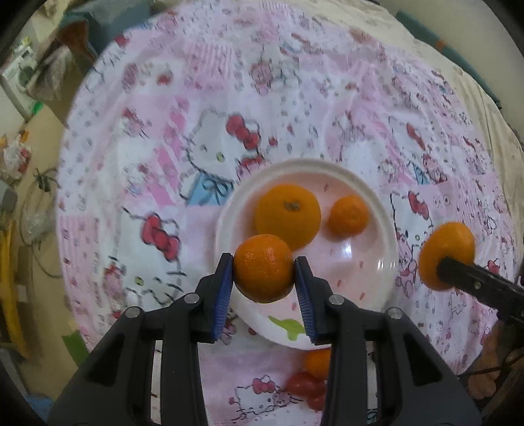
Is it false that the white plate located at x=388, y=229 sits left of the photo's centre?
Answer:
Yes
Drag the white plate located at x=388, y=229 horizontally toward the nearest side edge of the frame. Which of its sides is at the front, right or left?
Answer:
Right
